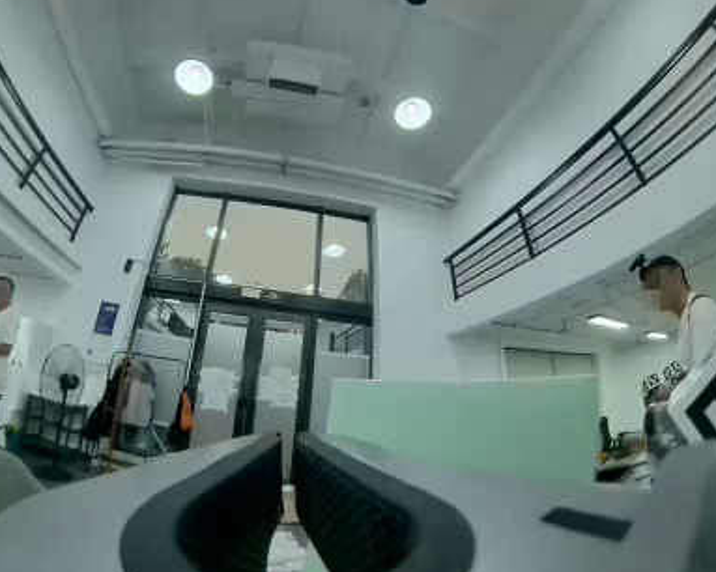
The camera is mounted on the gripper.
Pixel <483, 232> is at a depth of 3.94m.
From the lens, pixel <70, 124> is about 2.17m away.
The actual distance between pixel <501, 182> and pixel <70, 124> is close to 5.90m.
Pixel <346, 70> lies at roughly 3.12m from the camera.
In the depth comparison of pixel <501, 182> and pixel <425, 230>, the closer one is pixel <501, 182>.
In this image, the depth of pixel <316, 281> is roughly 4.11m.
